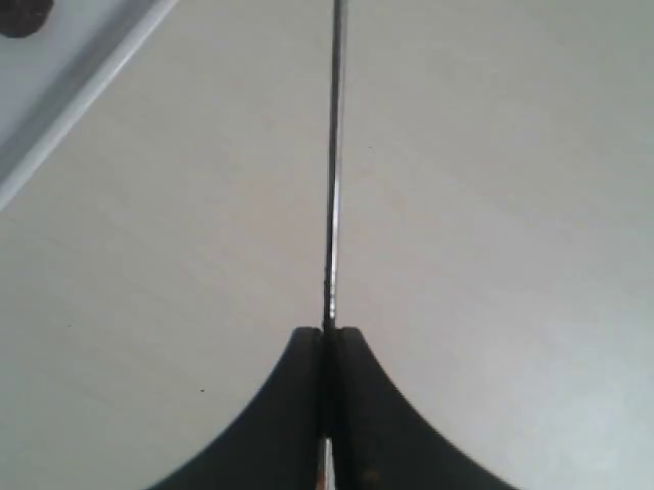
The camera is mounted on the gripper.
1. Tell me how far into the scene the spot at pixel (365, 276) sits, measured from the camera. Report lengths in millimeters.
260
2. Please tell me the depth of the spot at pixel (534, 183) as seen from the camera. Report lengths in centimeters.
26.6
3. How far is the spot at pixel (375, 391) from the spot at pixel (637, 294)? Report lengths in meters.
0.256
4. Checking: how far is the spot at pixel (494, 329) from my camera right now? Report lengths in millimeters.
274
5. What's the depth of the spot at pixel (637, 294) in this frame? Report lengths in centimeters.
28.3
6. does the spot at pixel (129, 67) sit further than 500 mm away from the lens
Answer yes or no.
No
